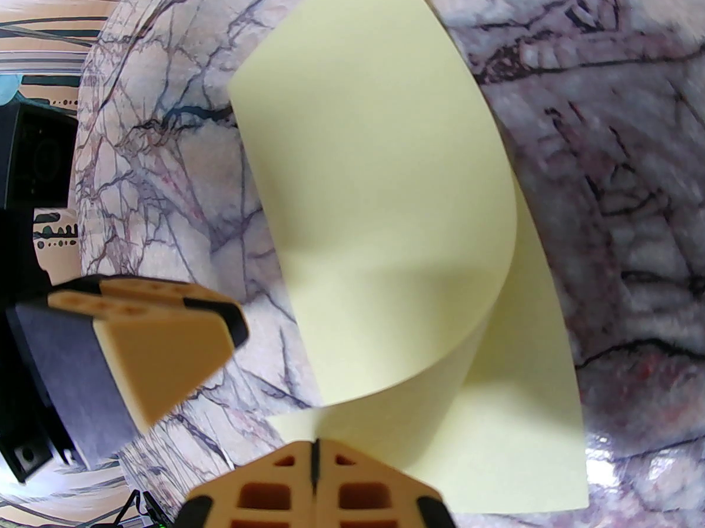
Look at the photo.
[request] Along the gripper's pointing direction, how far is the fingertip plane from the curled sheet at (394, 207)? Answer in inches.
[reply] 2
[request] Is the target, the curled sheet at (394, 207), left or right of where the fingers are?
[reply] right
